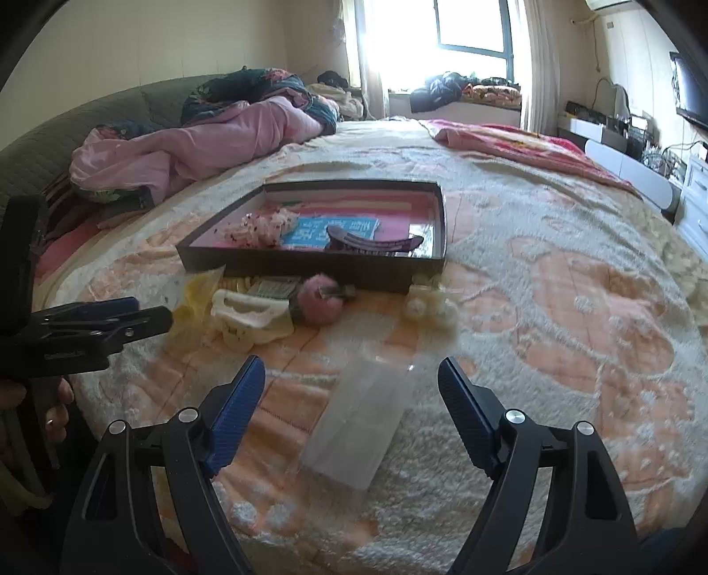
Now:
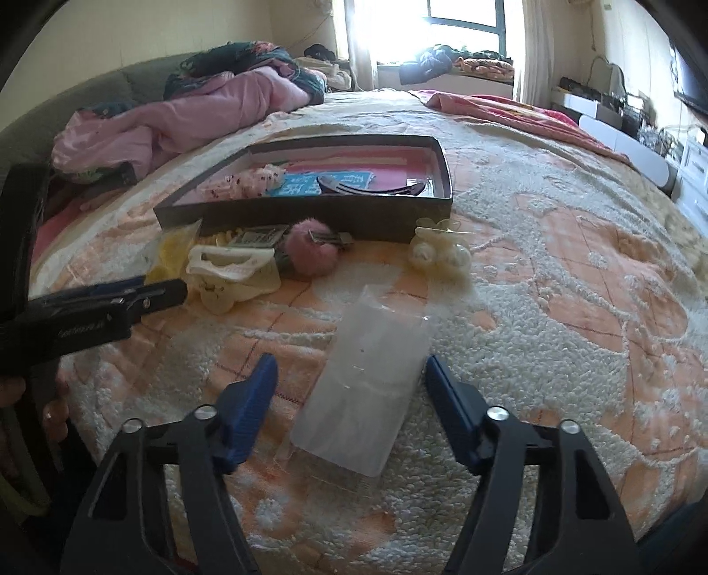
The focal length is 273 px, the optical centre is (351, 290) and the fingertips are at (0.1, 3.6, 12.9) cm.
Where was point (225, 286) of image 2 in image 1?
[246, 331]
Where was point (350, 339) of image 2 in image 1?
[349, 384]
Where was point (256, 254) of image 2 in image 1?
[273, 305]
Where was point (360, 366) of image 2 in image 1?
[355, 406]
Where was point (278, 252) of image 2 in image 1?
[292, 302]
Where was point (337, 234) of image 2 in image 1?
[343, 287]
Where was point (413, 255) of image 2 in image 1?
[407, 309]
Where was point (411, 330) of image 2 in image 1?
[399, 377]
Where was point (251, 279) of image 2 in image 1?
[268, 326]
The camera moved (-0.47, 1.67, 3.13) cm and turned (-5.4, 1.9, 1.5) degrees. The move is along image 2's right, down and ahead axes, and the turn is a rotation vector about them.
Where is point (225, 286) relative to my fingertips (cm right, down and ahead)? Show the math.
Same point in image 1: (246, 331)
Lens distortion: too large to triangulate
Estimated depth ≈ 15.6 cm
Right of the camera ≈ -7.8 cm
Down from the camera ≈ -0.2 cm
From the fingertips = (right, down, depth) - fingertips = (-7.8, -0.2, 15.6) - (0.1, 3.6, 12.9) = (-7.9, -3.8, 2.7) cm
Between the fingers? no
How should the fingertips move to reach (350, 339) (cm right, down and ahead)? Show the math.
Same point in image 1: (349, 384)
Lens distortion: too large to triangulate
Estimated depth ≈ 13.0 cm
Right of the camera = (x - centre x) · depth / focal length = (350 - 351) · 13.0 / 273 = 0.0 cm
Down from the camera = (y - centre y) · depth / focal length = (339 - 290) · 13.0 / 273 = 2.3 cm
From the fingertips = (right, down, depth) - fingertips = (0.0, 2.3, 13.0) - (0.1, 3.6, 12.9) = (-0.1, -1.3, 0.1) cm
Between the fingers? maybe
